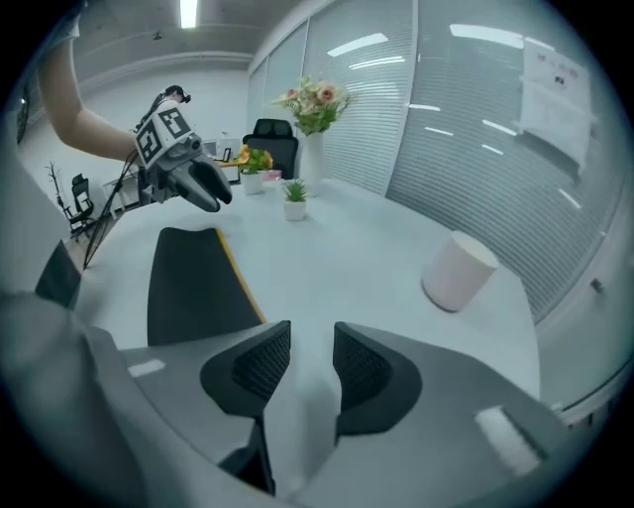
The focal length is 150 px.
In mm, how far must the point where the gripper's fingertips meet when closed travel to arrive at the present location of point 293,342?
46

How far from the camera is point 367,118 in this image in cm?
69.6

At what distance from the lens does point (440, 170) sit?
52.2 centimetres

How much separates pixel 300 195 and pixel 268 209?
0.345 feet

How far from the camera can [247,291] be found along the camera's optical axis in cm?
17.1

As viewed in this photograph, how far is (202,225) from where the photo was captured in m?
0.277

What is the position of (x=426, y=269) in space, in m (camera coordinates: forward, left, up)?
(0.243, -0.209, -0.036)

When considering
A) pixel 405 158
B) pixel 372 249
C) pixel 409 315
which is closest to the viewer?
pixel 409 315

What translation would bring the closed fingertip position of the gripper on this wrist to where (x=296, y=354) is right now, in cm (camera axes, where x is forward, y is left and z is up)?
(1.5, 1.0, -4.4)

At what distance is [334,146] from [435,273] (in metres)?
1.131

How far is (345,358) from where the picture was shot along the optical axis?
91 millimetres

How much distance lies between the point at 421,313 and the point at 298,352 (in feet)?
0.541

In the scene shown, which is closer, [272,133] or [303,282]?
[303,282]

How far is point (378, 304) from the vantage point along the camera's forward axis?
177 millimetres

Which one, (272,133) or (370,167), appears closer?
(370,167)

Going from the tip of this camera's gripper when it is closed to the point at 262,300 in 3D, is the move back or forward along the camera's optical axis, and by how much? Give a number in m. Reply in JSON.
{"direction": "forward", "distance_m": 0.058}

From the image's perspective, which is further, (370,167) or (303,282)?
(370,167)

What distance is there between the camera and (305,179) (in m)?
0.455

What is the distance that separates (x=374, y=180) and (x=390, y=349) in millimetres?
941

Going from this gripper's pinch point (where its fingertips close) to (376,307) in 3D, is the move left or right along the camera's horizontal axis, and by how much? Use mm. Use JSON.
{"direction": "right", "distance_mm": 84}

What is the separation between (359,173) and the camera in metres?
0.889

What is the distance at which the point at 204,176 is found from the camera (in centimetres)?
23.2

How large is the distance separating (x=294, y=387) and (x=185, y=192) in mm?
293

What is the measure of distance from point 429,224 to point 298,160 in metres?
1.346

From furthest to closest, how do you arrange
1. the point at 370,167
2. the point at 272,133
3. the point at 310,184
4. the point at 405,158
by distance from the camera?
1. the point at 272,133
2. the point at 370,167
3. the point at 405,158
4. the point at 310,184

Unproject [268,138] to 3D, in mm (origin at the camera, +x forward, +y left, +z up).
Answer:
(1118, 413, 995)

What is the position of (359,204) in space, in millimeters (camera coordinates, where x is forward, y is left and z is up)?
(479, -146, 152)
